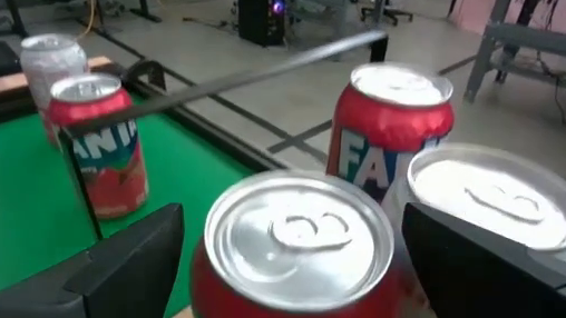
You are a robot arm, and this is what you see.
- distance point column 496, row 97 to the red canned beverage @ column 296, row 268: 2.84 m
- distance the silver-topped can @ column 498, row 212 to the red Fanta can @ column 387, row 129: 0.08 m
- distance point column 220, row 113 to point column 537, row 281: 2.16 m
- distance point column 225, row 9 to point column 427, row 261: 4.28 m
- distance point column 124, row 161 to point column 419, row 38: 3.61 m
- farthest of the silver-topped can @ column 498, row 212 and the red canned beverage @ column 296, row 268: the silver-topped can
